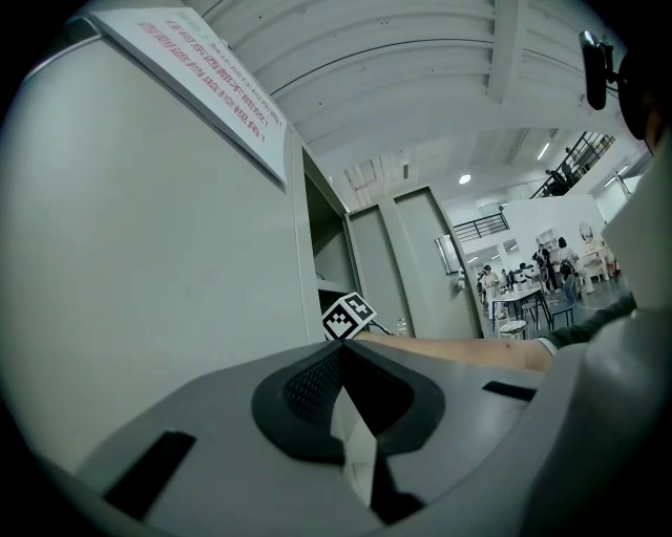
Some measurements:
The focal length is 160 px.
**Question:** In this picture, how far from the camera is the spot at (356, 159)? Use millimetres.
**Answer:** 1153

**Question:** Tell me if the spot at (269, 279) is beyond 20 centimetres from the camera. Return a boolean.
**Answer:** False

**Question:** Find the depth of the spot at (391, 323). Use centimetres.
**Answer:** 35.5

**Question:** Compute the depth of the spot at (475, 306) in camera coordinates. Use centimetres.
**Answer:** 28.3

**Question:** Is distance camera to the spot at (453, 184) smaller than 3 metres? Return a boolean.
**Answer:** False

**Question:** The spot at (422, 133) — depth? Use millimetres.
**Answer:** 921

